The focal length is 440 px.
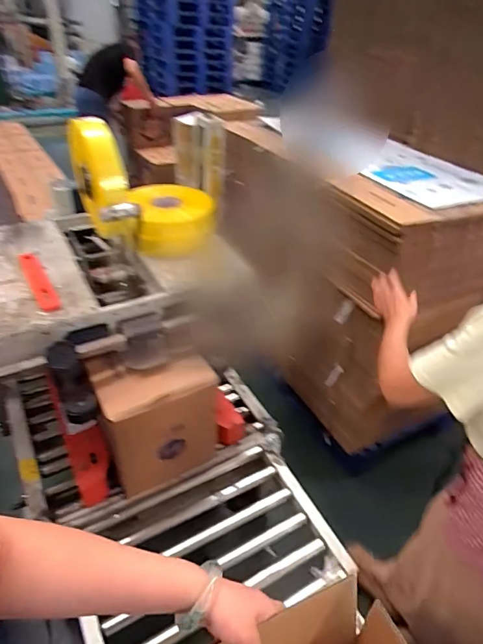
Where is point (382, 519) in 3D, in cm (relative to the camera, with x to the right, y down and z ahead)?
(55.6, 77.8, 171.5)

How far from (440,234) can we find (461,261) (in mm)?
153

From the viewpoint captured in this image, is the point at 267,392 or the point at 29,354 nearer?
the point at 29,354

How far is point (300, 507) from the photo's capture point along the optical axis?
1.16 meters

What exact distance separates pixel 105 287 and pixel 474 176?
127.1 cm

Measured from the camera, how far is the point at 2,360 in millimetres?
919

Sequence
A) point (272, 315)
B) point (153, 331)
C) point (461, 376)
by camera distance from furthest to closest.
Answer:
point (272, 315), point (153, 331), point (461, 376)

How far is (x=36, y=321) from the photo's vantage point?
95.1cm

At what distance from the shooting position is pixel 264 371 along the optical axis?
6.579ft

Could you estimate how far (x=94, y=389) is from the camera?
3.237 feet

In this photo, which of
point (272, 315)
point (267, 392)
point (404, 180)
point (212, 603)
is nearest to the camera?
point (212, 603)

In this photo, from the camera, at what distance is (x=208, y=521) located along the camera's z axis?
1138 millimetres

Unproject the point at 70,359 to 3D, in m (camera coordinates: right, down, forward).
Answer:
(-0.363, 0.079, 0.925)

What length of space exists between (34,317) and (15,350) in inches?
3.31

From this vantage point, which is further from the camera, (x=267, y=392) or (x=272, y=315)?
(x=267, y=392)

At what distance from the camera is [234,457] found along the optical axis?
126.1 centimetres

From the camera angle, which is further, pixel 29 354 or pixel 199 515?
pixel 199 515

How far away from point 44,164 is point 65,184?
113.7 cm

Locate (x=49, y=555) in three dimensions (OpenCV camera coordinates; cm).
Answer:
(-20.0, 24.3, 45.3)

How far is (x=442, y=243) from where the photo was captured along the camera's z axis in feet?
4.25

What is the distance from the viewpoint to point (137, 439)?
103.3cm

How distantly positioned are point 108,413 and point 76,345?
0.531 ft

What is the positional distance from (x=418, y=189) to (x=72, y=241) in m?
1.10
